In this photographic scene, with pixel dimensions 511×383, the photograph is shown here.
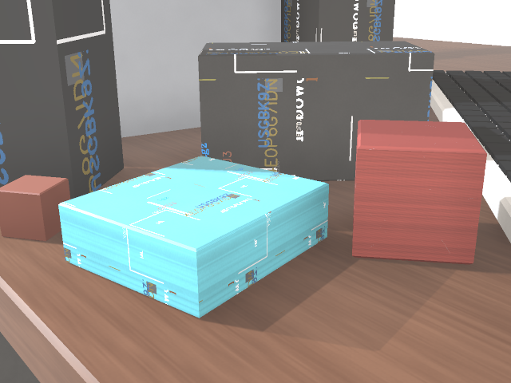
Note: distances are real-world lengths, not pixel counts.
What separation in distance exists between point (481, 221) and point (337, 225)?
7.0 cm

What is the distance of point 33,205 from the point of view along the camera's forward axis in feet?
0.873

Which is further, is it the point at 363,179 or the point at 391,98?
the point at 391,98

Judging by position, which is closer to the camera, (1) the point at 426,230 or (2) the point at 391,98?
(1) the point at 426,230

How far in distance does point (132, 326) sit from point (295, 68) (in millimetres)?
178

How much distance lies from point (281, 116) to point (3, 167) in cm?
15.0

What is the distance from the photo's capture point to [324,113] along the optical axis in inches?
13.19

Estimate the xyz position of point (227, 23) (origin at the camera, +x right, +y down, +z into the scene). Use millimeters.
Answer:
(-22, -130, 465)

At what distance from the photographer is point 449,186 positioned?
9.28 inches

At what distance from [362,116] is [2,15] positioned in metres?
0.191

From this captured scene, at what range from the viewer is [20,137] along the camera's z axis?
0.995 feet

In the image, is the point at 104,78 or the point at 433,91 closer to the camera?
the point at 104,78

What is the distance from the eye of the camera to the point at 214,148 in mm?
341

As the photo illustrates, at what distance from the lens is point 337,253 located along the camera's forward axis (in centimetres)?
25.8

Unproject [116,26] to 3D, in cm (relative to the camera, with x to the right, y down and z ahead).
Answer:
(-9.8, -11.6, 42.4)

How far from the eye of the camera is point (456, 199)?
0.237 metres

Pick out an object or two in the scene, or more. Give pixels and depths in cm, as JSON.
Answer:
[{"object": "box", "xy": [306, 100], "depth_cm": 33.3}, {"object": "block", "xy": [417, 191], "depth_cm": 23.8}]

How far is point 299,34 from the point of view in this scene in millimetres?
482
